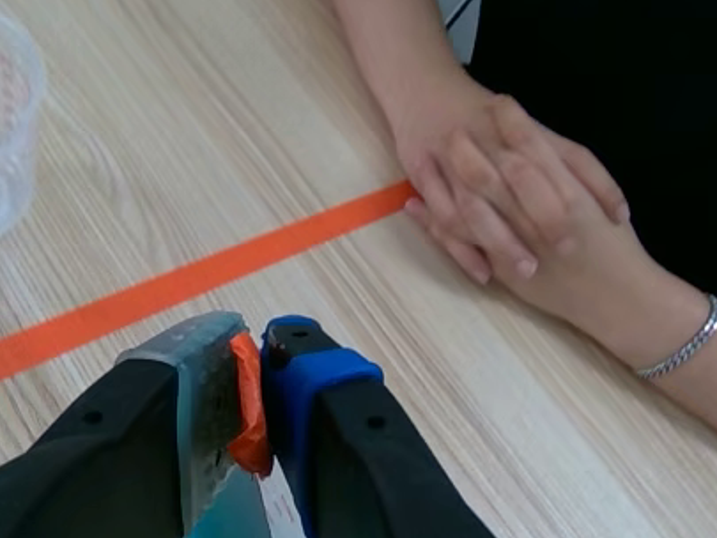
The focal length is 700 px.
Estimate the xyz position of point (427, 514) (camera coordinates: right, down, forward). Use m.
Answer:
(0.007, 0.026, 0.072)

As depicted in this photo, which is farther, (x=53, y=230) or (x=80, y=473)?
(x=53, y=230)

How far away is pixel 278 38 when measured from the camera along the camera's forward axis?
0.515 m

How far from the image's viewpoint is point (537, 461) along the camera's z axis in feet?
1.301

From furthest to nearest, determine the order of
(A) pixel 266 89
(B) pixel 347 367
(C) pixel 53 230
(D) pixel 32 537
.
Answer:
(A) pixel 266 89 → (C) pixel 53 230 → (B) pixel 347 367 → (D) pixel 32 537

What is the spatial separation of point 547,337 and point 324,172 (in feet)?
0.588

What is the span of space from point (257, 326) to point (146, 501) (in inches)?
11.29

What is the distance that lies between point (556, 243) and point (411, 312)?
0.093 metres

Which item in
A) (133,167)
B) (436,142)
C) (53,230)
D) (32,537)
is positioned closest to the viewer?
(32,537)

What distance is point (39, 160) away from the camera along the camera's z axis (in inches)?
15.18

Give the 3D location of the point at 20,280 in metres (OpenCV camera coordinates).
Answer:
(-0.171, 0.006, 0.342)

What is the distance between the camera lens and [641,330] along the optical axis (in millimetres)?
432

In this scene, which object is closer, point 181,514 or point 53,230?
point 181,514

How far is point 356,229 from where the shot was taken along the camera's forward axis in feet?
1.449

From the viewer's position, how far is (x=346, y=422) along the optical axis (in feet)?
0.293

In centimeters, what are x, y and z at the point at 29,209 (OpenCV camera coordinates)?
(-17.7, -3.2, 36.6)

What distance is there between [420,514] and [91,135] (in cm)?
38.9

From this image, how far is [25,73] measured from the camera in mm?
319

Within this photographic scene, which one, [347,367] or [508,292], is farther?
[508,292]

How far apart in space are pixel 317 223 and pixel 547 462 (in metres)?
0.197

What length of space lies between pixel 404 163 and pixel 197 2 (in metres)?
0.191

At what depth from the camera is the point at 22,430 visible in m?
0.302

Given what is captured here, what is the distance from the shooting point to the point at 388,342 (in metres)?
0.403
